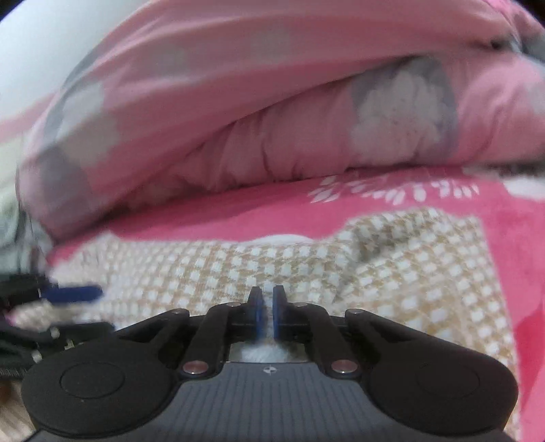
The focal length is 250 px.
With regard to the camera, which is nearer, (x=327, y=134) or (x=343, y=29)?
(x=343, y=29)

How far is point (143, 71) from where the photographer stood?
0.204m

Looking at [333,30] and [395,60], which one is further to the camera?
[395,60]

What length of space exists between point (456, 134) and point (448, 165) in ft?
0.158

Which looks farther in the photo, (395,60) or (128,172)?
(128,172)

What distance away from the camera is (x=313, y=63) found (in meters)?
0.217

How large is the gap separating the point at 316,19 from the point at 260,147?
0.571 feet

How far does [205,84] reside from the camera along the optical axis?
0.219 metres

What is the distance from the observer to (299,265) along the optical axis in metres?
0.141

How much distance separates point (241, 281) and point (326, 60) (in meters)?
0.232

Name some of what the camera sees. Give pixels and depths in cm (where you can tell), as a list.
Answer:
- beige-and-white checked knit sweater (392,272)
- thick pink flowered quilt (273,102): 26.8 cm

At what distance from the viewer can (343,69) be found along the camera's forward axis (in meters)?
0.232

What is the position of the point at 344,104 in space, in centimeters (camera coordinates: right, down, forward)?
(8.4, -14.6, 25.5)

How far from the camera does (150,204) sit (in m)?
0.400

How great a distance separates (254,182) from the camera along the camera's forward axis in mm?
344

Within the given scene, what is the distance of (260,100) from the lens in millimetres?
257

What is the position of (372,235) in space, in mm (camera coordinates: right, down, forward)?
(66, 2, 156)

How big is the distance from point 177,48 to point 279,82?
114mm
